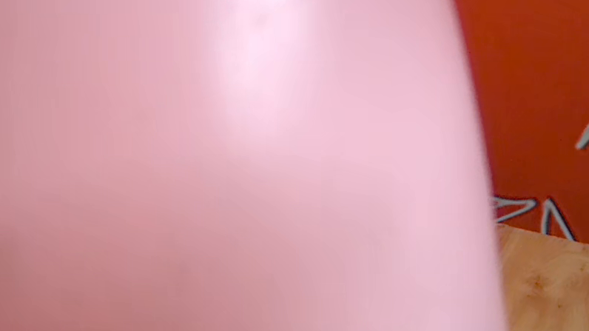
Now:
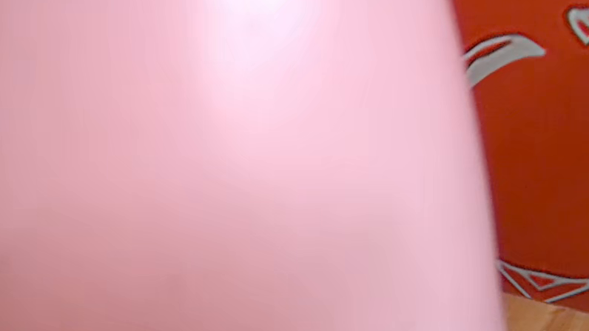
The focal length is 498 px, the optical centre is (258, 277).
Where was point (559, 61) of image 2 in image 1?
out of view
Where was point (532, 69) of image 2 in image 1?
out of view
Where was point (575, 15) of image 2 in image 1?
out of view
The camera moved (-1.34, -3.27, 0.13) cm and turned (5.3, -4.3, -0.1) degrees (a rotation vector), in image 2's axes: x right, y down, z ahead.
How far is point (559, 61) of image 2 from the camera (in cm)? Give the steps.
Match in image 1: out of view, so can't triangulate
Depth ≈ 50.4 cm
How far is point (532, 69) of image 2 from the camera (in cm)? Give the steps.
Match in image 1: out of view, so can't triangulate
Depth ≈ 51.9 cm
